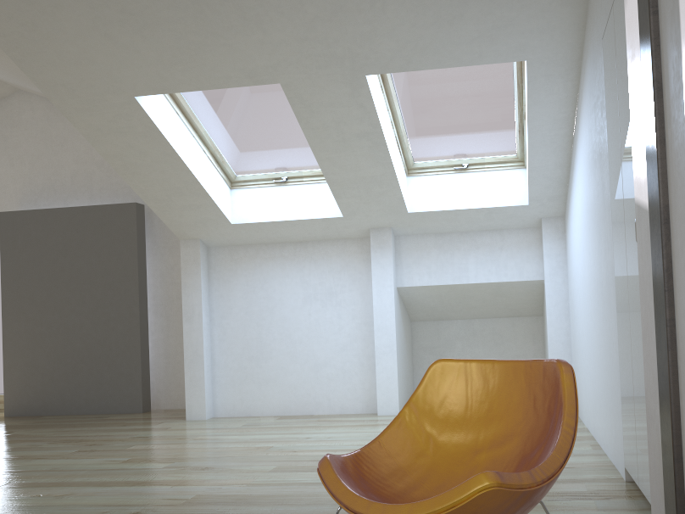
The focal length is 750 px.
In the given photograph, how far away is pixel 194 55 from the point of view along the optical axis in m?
4.99

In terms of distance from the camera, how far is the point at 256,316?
733cm

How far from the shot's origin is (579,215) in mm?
5316

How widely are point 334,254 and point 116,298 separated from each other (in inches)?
103

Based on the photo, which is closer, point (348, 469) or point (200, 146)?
point (348, 469)

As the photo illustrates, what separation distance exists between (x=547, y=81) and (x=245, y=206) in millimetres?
3112

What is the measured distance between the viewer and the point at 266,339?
7.29 m

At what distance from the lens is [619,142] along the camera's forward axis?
3.35 meters

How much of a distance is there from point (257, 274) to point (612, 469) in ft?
13.9

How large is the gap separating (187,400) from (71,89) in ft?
10.3

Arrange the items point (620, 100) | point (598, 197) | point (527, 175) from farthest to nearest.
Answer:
1. point (527, 175)
2. point (598, 197)
3. point (620, 100)

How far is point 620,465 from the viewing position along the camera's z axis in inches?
149

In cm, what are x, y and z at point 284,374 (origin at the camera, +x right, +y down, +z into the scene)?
(-55, 112, 722)

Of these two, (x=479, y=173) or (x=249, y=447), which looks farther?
(x=479, y=173)

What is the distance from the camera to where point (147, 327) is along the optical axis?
8.35m

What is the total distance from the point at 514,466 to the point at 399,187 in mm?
4302

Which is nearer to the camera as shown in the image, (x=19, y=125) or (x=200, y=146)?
(x=200, y=146)

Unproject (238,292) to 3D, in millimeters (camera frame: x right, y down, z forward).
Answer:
(-998, 345, 7386)

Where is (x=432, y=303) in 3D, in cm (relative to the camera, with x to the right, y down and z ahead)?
(89, 45, 734)

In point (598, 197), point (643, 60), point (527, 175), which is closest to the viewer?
point (643, 60)

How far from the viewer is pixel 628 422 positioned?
3.41 meters

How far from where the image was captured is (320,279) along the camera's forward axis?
7209 millimetres

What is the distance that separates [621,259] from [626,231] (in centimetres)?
24
